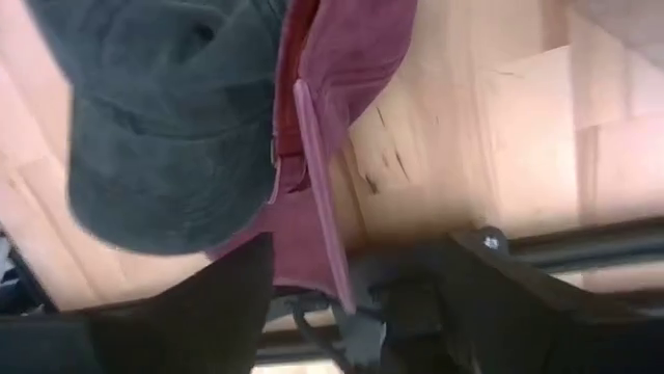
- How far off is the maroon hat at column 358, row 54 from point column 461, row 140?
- 0.109 metres
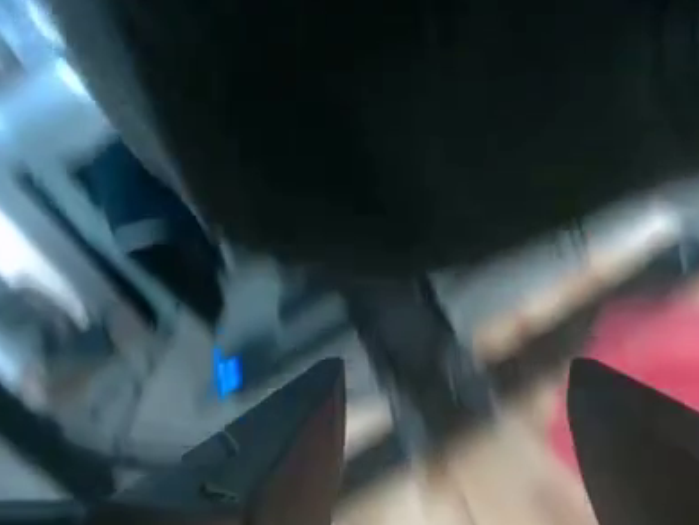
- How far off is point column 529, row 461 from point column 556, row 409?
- 0.072 metres
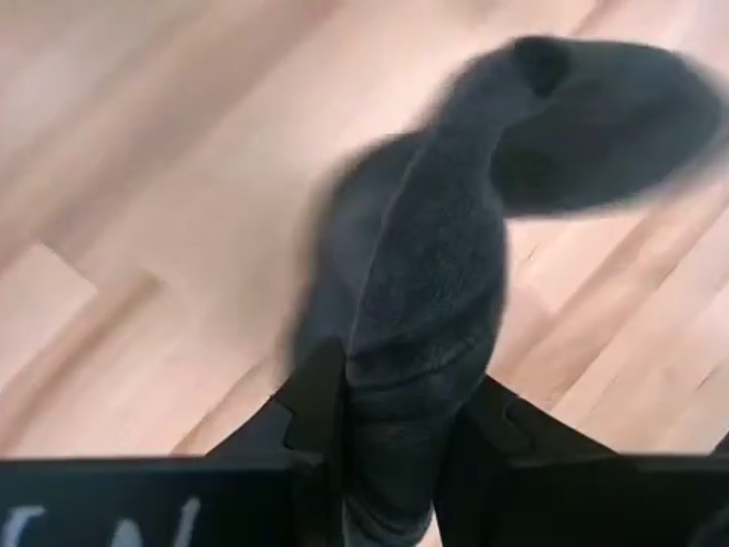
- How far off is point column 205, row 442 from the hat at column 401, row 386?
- 0.247 metres
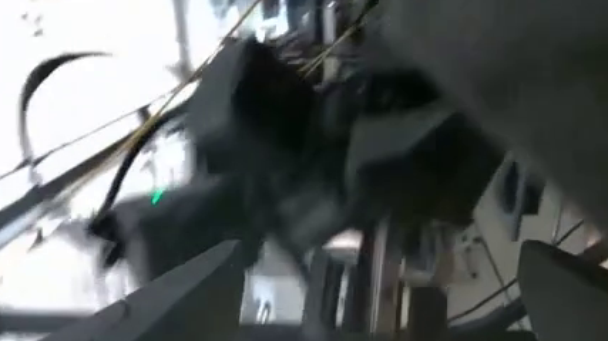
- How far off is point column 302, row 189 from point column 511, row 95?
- 0.100 metres
